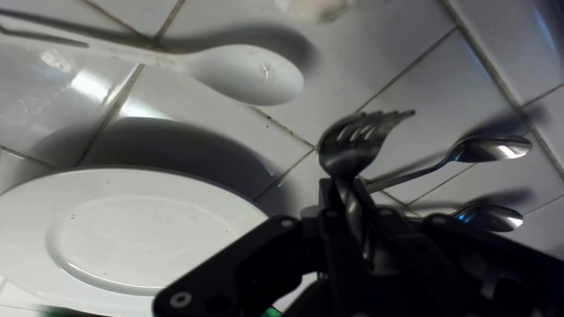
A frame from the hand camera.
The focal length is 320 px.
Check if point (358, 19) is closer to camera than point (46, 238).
Yes.
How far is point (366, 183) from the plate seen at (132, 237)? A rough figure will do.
About 0.18 metres.
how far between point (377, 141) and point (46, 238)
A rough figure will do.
About 0.23 metres.
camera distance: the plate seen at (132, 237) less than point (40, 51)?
No.
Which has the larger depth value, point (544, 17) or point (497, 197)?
Point (497, 197).
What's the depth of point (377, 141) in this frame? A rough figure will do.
About 0.14 metres.
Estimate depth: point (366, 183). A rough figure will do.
About 0.24 metres.
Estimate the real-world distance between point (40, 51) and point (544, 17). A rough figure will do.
About 0.25 metres.
